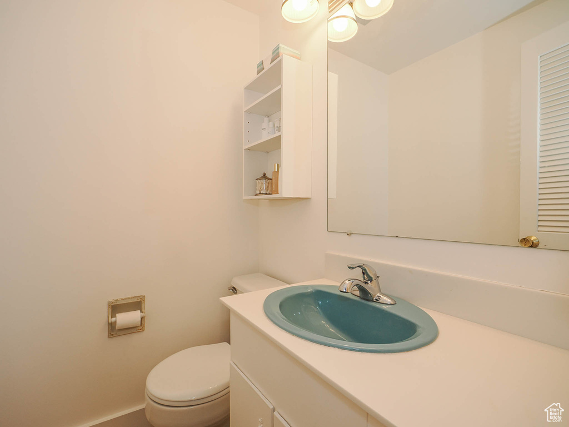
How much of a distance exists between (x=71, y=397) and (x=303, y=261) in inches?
48.7

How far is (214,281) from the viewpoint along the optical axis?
1.54 meters

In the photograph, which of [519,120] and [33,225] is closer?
[519,120]

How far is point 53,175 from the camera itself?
1147mm

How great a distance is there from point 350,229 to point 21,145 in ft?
4.73

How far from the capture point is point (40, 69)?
113 centimetres

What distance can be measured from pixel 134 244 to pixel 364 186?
3.79ft

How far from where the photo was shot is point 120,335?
128 cm

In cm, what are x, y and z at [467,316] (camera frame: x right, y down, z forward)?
(50, 28, 71)

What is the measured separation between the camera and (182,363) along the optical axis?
3.90 ft

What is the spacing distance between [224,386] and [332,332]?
0.54m

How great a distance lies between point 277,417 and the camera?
25.3 inches

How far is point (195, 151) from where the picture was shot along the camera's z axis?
1.47 meters

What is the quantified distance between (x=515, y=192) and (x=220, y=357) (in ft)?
4.28

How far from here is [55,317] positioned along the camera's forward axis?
1.15 metres

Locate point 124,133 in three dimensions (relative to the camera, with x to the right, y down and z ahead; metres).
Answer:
(-0.80, -0.40, 1.29)

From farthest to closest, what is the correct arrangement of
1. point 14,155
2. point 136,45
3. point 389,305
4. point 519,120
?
point 136,45 > point 14,155 > point 389,305 > point 519,120

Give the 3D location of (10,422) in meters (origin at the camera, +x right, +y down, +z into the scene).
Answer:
(-1.15, 0.88, 1.08)

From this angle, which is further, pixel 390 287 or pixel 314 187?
pixel 314 187

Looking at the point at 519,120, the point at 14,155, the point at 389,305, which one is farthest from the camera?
the point at 14,155

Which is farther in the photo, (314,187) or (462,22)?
(314,187)

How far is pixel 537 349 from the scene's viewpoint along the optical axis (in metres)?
0.56

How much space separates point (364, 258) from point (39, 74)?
1.60 metres
